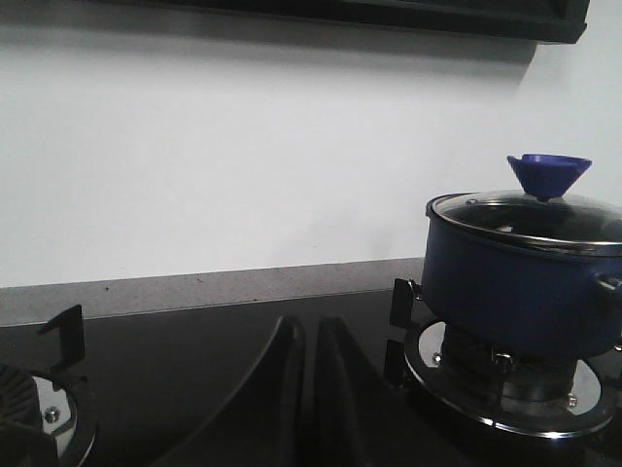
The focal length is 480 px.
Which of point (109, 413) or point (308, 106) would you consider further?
point (308, 106)

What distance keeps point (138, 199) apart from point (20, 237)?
12.9 centimetres

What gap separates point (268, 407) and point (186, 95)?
0.504 metres

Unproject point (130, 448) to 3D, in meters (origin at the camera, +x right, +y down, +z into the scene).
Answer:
(-0.122, 0.157, 0.326)

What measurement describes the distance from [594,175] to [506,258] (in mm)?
532

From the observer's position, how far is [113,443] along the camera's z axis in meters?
0.330

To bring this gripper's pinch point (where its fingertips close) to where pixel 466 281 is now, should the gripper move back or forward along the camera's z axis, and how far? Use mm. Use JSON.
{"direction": "forward", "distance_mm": 245}

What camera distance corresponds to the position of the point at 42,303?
20.06 inches

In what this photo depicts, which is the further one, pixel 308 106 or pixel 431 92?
pixel 431 92

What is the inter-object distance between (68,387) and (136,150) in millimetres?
265

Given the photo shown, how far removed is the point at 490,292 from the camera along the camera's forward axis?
1.138 ft

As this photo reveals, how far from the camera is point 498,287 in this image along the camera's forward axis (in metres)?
0.342

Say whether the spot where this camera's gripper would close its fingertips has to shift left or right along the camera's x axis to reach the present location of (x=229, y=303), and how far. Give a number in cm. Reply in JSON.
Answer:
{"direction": "left", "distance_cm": 9.1}

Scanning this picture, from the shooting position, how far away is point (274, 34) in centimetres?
54.2

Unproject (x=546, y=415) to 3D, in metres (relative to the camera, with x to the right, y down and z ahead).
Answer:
(0.174, 0.149, 0.358)

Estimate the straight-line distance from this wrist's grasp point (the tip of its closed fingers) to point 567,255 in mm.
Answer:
262

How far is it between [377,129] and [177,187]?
0.261 meters

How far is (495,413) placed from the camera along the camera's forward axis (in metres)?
0.362

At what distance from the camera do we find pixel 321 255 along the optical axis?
0.653 m

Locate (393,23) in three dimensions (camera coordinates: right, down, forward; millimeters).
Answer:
(88, -205, 520)

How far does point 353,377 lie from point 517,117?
68.1 cm

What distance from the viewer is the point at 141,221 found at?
56.4 centimetres

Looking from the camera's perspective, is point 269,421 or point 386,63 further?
point 386,63

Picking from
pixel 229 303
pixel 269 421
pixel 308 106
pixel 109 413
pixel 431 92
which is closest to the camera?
pixel 269 421

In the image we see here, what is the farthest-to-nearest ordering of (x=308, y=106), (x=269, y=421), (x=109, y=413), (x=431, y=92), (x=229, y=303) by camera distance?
(x=431, y=92) > (x=308, y=106) > (x=229, y=303) > (x=109, y=413) > (x=269, y=421)

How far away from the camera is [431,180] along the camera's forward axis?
66.8 cm

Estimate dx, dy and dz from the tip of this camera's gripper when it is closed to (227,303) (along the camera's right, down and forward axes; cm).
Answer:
(-9.3, 6.6, 41.7)
